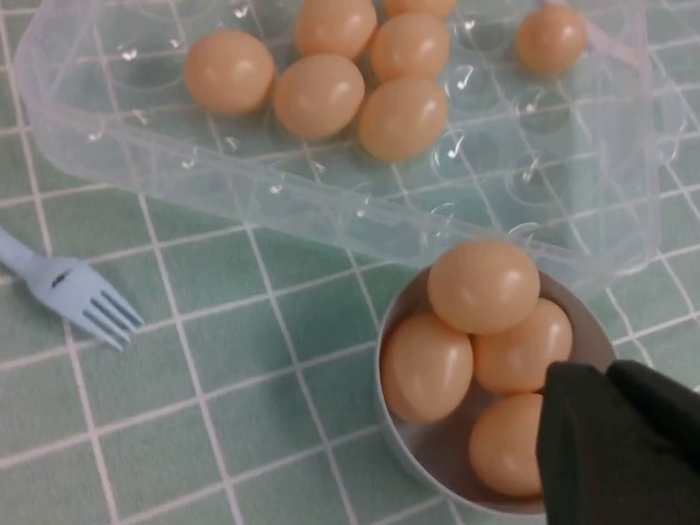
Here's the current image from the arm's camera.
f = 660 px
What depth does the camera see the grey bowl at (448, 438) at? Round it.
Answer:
Approximately 12 inches
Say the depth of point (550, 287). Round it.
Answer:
Approximately 13 inches
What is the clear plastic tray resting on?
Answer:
The clear tray is on a green surface with white grid lines.
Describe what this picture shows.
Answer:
Brown eggs sit in a clear plastic tray and a round grey bowl on a green surface with a white grid, with a light blue fork to the left and a dark gripper at the lower right.
